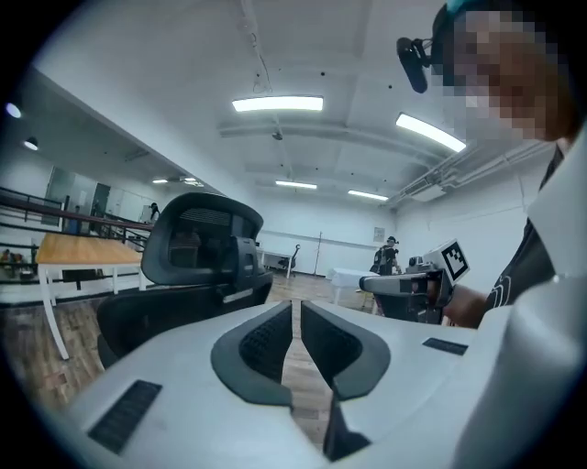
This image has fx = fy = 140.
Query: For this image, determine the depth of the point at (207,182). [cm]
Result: 295.6
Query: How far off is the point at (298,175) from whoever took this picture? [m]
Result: 4.538
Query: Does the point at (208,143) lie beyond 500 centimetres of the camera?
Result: no
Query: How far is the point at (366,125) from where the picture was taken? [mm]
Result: 2194
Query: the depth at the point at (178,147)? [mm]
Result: 1922
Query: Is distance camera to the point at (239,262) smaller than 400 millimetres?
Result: yes
